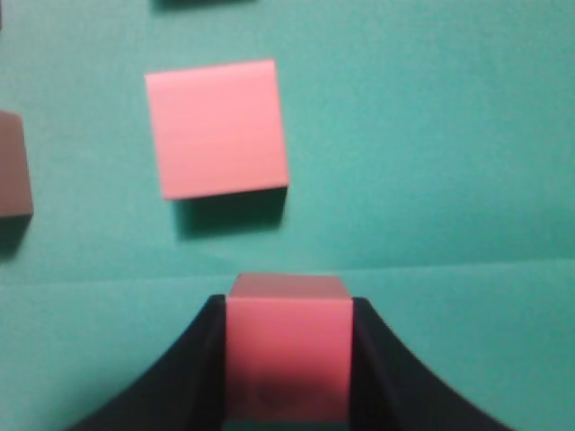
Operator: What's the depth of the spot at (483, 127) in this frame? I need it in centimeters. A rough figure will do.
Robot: Approximately 13 cm.
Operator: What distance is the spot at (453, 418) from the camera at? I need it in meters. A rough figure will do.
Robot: Somewhere near 0.07 m.
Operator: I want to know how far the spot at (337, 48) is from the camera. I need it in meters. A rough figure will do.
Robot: 0.13 m from the camera.
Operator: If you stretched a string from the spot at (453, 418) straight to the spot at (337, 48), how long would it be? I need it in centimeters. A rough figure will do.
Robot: Best guess: 10 cm.
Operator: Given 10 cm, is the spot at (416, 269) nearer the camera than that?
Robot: no
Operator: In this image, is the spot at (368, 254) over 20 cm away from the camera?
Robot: no
